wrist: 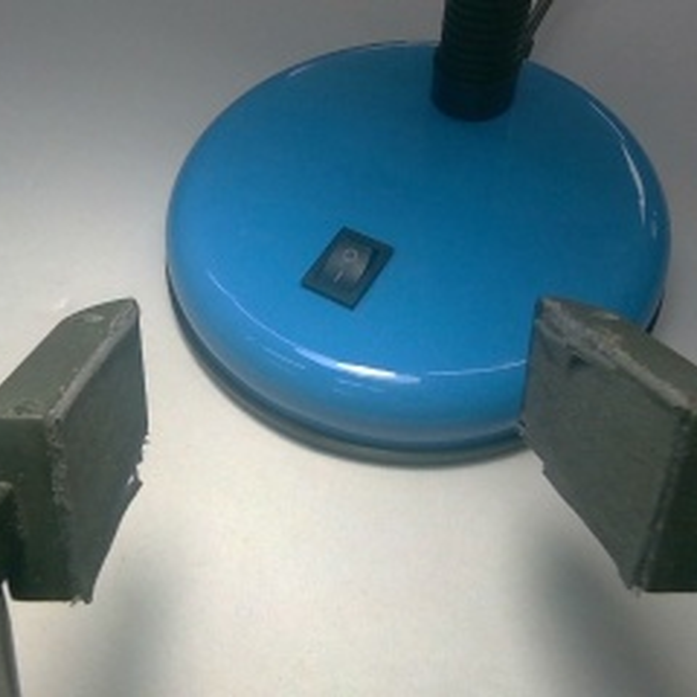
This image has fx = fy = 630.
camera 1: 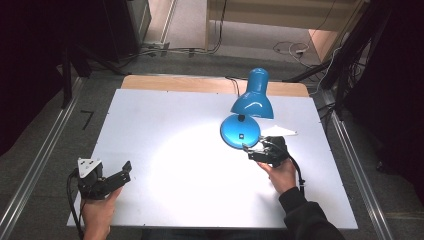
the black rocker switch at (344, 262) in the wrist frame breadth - 1.5 centimeters
